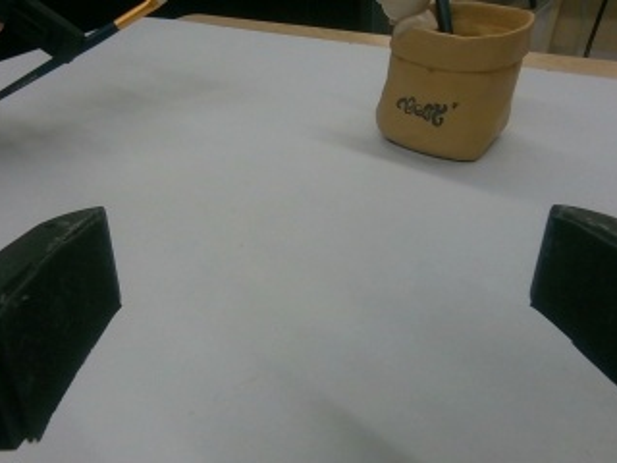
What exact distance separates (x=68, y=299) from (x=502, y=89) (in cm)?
25.0

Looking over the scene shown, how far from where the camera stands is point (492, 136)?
0.264 meters

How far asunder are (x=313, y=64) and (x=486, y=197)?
0.263 m

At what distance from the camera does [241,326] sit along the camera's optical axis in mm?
185

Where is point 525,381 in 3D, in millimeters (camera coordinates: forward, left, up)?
(153, -78, -54)

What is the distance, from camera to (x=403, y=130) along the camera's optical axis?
27.5 cm

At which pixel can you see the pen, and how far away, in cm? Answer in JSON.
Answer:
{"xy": [58, 62], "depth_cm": 30.4}

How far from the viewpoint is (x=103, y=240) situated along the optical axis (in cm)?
8.1

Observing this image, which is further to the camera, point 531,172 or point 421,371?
point 531,172

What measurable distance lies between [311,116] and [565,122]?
182mm

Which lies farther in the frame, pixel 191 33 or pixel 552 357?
pixel 191 33

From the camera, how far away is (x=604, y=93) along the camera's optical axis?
1.065 feet

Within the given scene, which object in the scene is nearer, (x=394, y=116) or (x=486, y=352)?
(x=486, y=352)

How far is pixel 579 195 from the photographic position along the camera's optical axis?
9.08 inches

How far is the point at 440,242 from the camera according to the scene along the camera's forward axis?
21.3 cm

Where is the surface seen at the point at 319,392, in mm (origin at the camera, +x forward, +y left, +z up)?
(158, -4, -61)

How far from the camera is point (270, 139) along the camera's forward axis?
1.027 ft

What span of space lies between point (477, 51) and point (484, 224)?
93mm

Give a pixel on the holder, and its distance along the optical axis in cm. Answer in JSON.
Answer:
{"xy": [456, 78], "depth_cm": 23.8}
